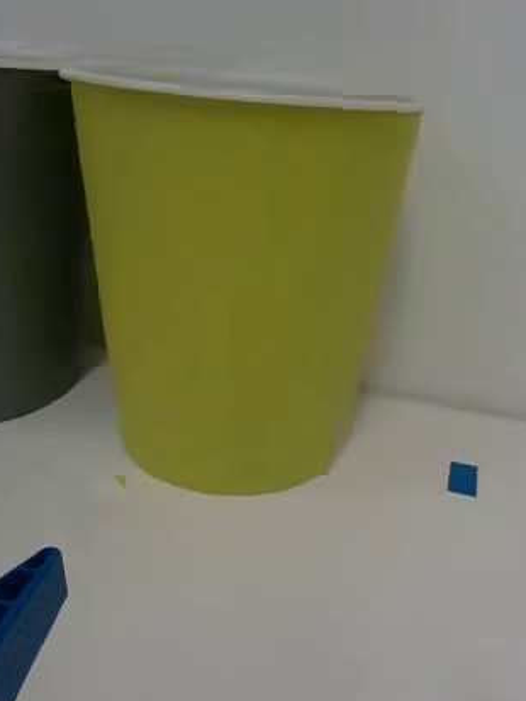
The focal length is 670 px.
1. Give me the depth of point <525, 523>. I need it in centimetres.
40.3
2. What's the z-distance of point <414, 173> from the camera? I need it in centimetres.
47.9
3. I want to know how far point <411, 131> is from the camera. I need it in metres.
0.338
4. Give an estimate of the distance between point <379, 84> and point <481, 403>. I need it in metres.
0.257
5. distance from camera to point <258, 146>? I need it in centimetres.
29.9
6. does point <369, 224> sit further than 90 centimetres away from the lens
No.
